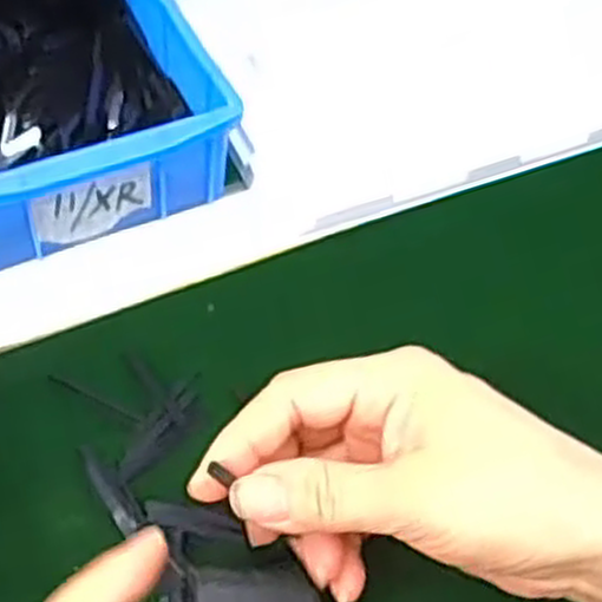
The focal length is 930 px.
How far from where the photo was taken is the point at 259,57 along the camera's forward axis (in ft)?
1.58

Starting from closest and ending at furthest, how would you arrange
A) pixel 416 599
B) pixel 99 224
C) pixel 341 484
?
1. pixel 341 484
2. pixel 416 599
3. pixel 99 224

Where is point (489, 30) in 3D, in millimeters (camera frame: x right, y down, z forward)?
(105, -151, 521)

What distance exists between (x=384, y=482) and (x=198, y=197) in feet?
0.63

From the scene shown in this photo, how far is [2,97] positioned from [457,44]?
0.796 feet

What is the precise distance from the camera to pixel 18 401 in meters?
0.37

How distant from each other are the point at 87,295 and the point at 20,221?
0.04m

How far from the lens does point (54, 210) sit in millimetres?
386

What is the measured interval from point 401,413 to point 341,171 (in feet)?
0.60

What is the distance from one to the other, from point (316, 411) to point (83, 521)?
108mm

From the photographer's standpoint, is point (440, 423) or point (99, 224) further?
point (99, 224)

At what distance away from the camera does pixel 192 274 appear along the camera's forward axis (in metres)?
0.41

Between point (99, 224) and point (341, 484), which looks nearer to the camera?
point (341, 484)

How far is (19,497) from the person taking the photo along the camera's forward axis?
0.34 m

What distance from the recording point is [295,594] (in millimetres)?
291

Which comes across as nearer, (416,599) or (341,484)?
(341,484)

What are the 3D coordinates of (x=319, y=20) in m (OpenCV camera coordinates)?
(0.010, -0.153, 0.507)

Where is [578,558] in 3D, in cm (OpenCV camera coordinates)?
(8.1, 7.5, 27.4)

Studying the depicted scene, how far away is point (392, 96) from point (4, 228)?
20.8cm

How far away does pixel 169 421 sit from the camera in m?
0.36

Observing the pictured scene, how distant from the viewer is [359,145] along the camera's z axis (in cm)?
45.2

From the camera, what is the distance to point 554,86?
49.2 centimetres

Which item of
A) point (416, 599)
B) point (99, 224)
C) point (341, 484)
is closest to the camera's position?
point (341, 484)
